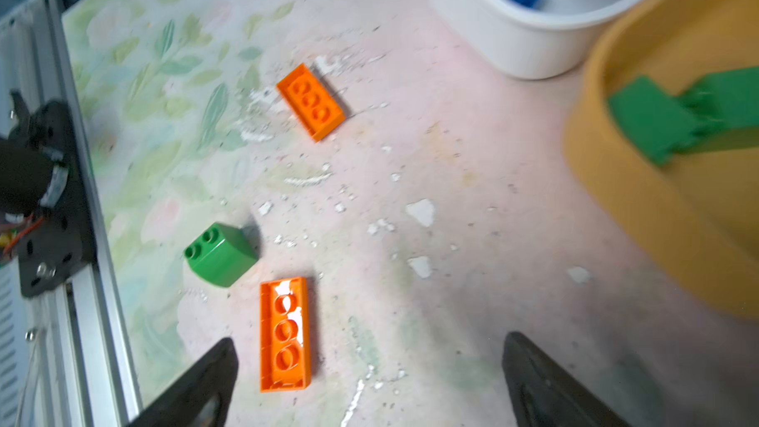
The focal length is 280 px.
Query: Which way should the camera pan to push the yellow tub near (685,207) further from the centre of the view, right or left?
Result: Left
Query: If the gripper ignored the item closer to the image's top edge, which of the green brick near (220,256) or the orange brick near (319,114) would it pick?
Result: The green brick
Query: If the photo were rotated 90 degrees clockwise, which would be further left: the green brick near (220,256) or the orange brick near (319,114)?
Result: The green brick
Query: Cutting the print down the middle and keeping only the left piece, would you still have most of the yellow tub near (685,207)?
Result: No
